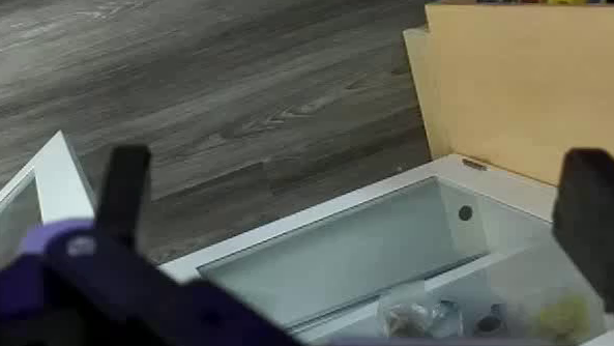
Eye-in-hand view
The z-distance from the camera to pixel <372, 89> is 5.1 feet.
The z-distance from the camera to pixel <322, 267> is 4.7 feet.
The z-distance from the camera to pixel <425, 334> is 3.7 feet.
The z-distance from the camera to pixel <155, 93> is 4.6 feet.
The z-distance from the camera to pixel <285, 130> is 5.0 feet.
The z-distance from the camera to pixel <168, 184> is 4.7 feet.
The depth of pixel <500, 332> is 4.0 feet.
